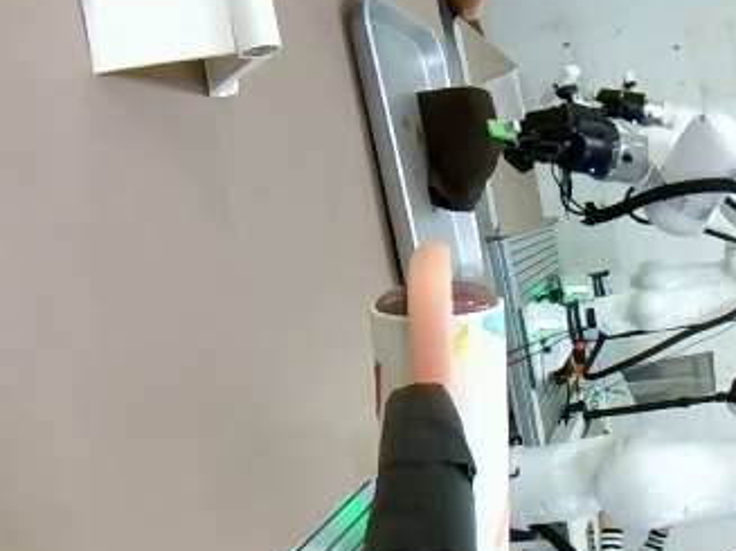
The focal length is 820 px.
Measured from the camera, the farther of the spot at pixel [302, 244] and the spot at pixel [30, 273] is the spot at pixel [302, 244].
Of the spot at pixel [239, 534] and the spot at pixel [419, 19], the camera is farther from the spot at pixel [419, 19].
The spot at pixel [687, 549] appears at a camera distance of 371.1cm.
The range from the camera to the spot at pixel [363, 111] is 84.6cm.
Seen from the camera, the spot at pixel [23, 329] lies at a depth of 36.8cm.
